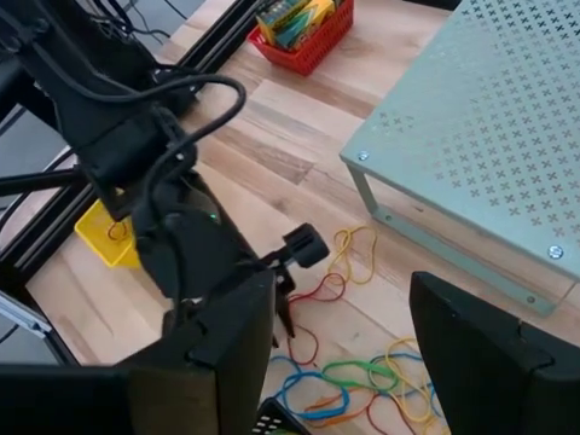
measured depth of the spot at (10,92) = 84.0 cm
depth of the spot at (184,265) = 27.4 cm
nearer item, the spot at (380,386) vs the spot at (435,206) = The spot at (435,206)
3D dist the spot at (207,334) to the spot at (96,149) = 27.9 cm
the spot at (291,80) depth value = 63.0 cm
dist the spot at (380,386) to the spot at (10,92) = 92.0 cm
lens-to-spot at (96,149) distance = 30.4 cm
camera-to-spot at (207,334) distance = 7.0 cm
